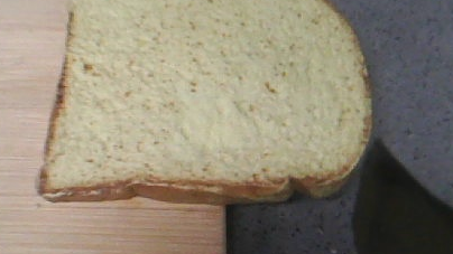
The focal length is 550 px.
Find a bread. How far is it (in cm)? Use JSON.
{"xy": [207, 90], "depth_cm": 25.3}
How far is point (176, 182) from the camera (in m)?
0.231
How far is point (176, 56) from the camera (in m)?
0.262
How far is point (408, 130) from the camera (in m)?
0.273
